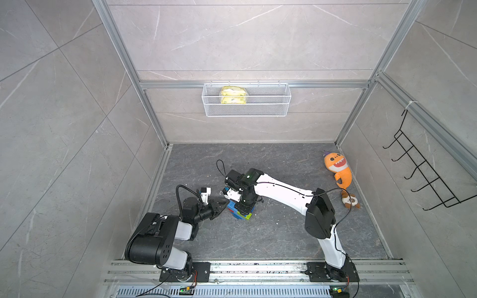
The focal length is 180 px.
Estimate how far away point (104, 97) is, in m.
0.738
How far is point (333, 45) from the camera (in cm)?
81.7
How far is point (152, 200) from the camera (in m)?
0.989
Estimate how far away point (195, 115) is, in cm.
110.3
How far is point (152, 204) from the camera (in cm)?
96.3
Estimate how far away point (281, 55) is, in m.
0.839
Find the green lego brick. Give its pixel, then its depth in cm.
(247, 217), 83.3 cm
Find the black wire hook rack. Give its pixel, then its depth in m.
(400, 136), 0.773 m
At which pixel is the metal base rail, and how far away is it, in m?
(207, 279), 0.731 m
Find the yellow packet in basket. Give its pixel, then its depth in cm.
(226, 91), 88.1 cm
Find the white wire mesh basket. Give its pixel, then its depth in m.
(218, 100), 0.907 m
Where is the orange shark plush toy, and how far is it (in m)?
(336, 163), 1.019 m
